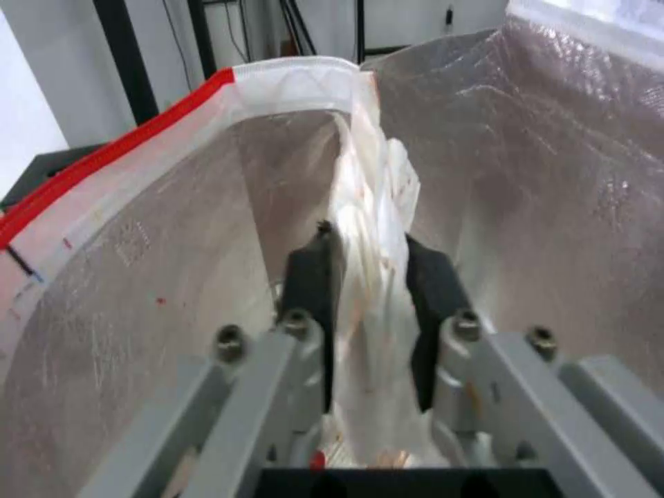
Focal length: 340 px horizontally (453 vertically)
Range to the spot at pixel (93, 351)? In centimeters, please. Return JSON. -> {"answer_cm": 19.4}
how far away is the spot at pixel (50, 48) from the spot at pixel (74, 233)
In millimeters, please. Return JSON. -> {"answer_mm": 635}
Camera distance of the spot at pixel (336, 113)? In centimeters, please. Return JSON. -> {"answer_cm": 25.0}
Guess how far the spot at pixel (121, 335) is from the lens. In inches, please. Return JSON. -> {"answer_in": 8.3}
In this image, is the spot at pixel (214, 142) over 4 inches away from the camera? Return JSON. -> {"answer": true}
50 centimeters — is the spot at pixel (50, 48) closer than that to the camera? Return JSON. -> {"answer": false}
